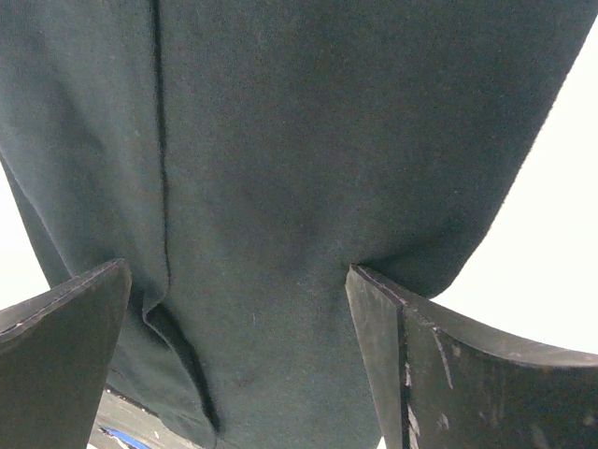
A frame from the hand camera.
Input: Calculate the distance from the black cloth at column 287, row 140 to the surface at column 435, row 81. Give it in millimetres.
Output: 46 millimetres
Input: Calculate the distance from the surface at column 61, row 104 to the surface at column 572, row 75. Give it in millimetres.
Output: 172 millimetres
Input: Calculate the distance from the surface at column 590, row 181 to the surface at column 108, row 136. Give it in millimetres.
Output: 160 millimetres
